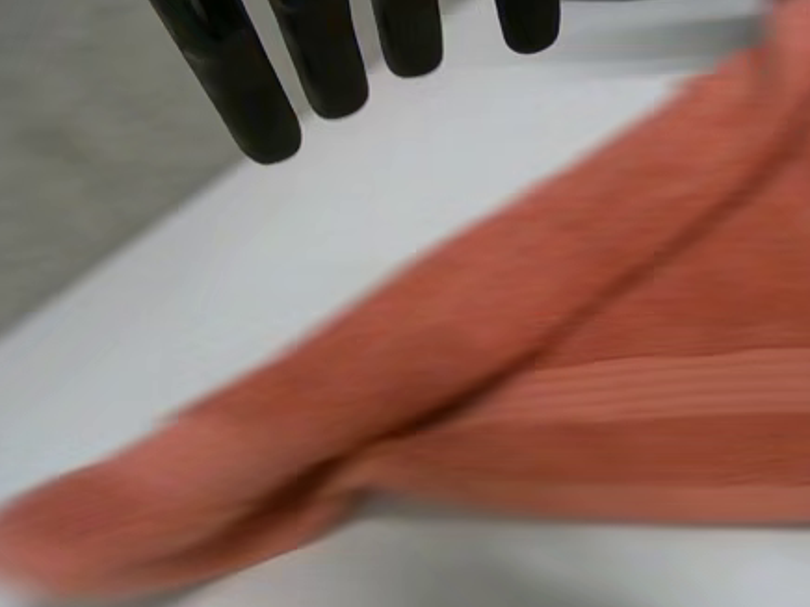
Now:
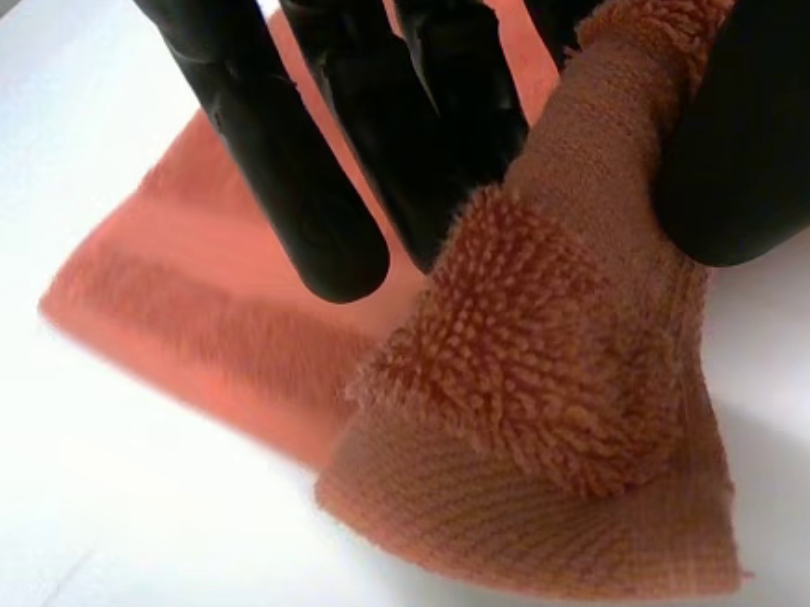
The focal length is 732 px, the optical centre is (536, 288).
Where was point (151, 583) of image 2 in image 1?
out of view
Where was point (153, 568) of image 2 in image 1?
out of view
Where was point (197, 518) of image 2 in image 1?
out of view
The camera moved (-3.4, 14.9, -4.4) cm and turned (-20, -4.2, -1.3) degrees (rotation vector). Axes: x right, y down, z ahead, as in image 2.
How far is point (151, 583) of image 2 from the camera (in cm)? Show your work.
In image 1: out of view, so can't triangulate
Estimated depth ~ 21.1 cm
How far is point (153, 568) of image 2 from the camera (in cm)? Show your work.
In image 1: out of view, so can't triangulate
Estimated depth ~ 21.3 cm
